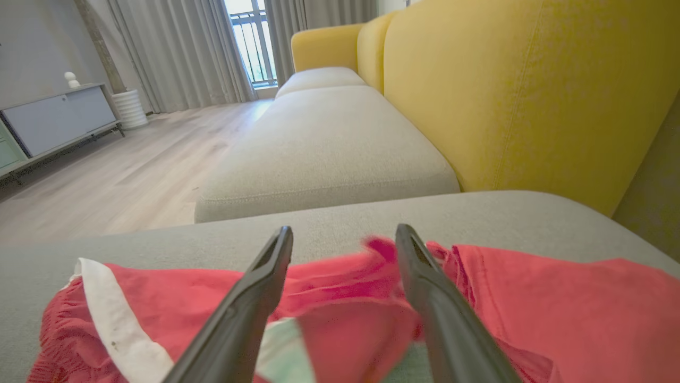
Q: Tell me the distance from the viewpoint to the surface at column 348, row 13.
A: Its depth is about 286 centimeters.
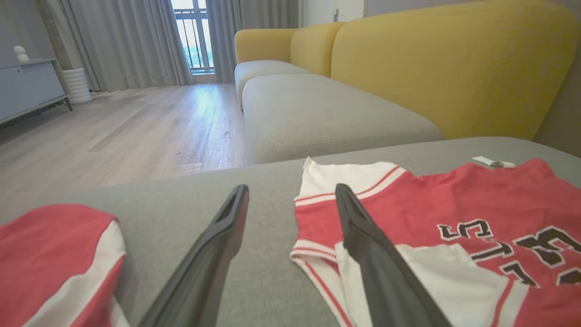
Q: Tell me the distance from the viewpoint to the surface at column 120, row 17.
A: Its depth is about 264 centimeters.
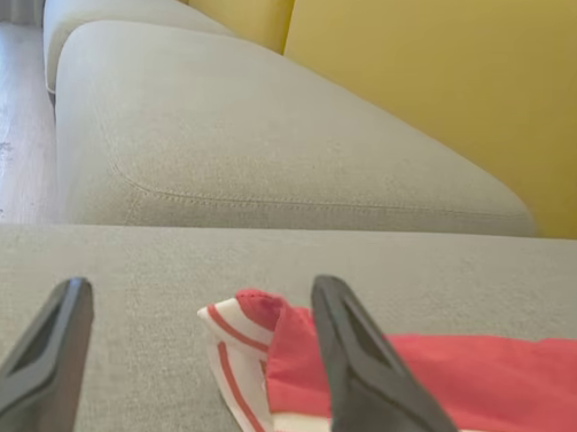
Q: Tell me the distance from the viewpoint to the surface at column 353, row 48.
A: Its depth is about 129 centimeters.
